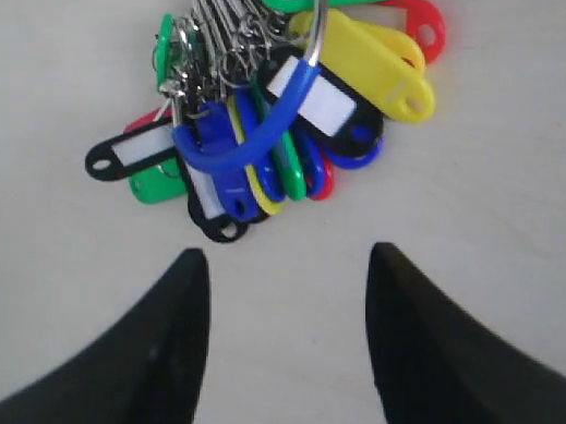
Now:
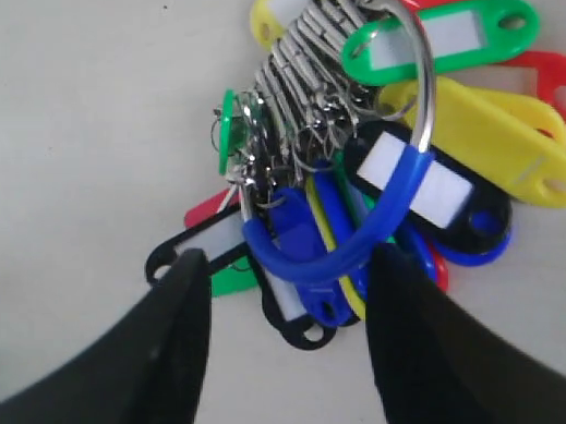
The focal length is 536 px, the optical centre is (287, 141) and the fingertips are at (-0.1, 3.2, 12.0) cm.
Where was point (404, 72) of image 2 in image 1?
[306, 3]
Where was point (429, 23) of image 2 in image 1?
out of view
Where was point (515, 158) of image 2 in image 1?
[385, 81]
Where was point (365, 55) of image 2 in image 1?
out of view
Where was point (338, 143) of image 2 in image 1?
[256, 65]
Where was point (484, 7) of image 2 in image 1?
out of view
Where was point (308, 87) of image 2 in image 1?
[235, 16]
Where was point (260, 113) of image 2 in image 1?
[194, 39]
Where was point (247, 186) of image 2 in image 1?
[178, 98]
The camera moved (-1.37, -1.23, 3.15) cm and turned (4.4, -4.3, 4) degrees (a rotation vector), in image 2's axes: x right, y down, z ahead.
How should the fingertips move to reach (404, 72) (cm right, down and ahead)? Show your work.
Same point in image 1: (306, 3)
Lens distortion: small
Corrected for the turn = (306, 3) rotated by (-4.4, 4.3, -4) degrees = (338, 43)
Shift in x = 338 - 404 = -66 px
Pixels from centre = 338 - 287 = 51 px
Depth = (focal length * move right - pixels from centre * move ahead) / shift = (536 * (-1.37) - 51 * 3.15) / (-66) = (-734.32 - 160.65) / (-66) = -894.97 / (-66) = 13.6 cm
Right of the camera = (x - centre x) * depth / focal length = (404 - 287) * 13.6 / 536 = 3.0 cm
Down from the camera = (y - centre y) * depth / focal length = (72 - 141) * 13.6 / 536 = -1.8 cm
Offset = (right, down, depth) - fingertips = (3.0, -1.8, 13.6) - (-0.1, 3.2, 12.0) = (3.1, -5.0, 1.6) cm
Between the fingers? no
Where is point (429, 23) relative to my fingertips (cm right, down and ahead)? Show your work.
Same point in image 1: out of view, so can't triangulate
Depth ≈ 13.8 cm
Right of the camera = (x - centre x) * depth / focal length = (429 - 287) * 13.8 / 536 = 3.7 cm
Down from the camera = (y - centre y) * depth / focal length = (23 - 141) * 13.8 / 536 = -3.0 cm
Offset = (right, down, depth) - fingertips = (3.7, -3.0, 13.8) - (-0.1, 3.2, 12.0) = (3.8, -6.2, 1.8) cm
Between the fingers? no
